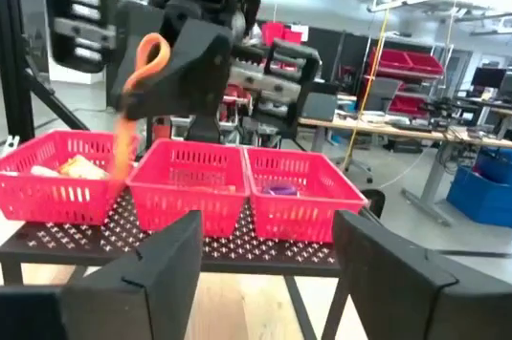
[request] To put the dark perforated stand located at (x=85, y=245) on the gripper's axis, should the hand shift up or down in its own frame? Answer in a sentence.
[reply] Go down.
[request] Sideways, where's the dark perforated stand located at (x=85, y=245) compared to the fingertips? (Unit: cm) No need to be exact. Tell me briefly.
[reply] Maybe 15 cm to the left.
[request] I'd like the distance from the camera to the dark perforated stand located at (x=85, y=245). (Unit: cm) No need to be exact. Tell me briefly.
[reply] Looks like 27 cm.
